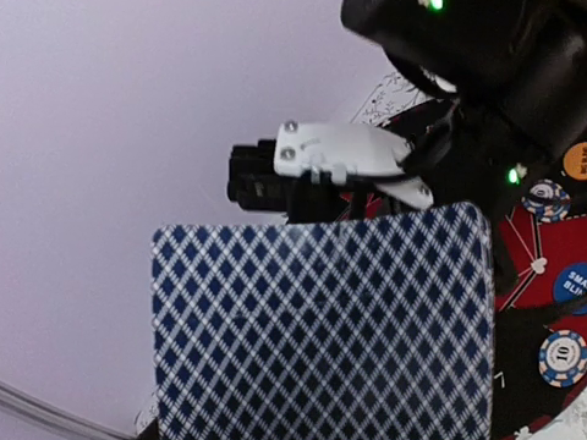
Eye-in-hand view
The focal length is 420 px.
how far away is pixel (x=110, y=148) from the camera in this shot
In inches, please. Pixel (x=110, y=148) sits about 20.2 in away.
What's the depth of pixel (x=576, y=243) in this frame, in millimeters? Depth: 318 mm.
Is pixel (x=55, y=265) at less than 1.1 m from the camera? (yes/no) yes
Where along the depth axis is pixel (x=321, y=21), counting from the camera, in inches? It's about 24.1 in away.
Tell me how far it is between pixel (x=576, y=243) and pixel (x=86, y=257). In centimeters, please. They're about 58.5 cm apart.
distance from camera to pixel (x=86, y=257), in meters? That's 0.532 m.
